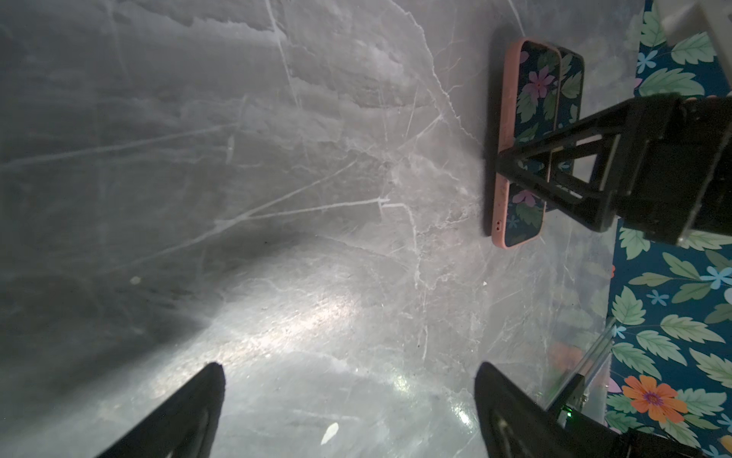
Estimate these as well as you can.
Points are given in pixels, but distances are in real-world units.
The Euclidean distance from the spot at (348, 162) to the spot at (48, 380) measures 5.7 in.
In the real scene, the spot at (607, 353) and the spot at (386, 154) are separated by 27.8 in, point to point.
Along the optical axis, the spot at (607, 353) is offset behind the spot at (386, 154) by 15.0 in.
The photo places the spot at (142, 178) at a depth of 3.8 in.
The camera sees the spot at (348, 162) at a depth of 5.7 in.
The spot at (48, 380) lies at roughly 3.5 in from the camera.
The straight-line distance between the spot at (392, 94) and the spot at (142, 178) is 5.2 in.
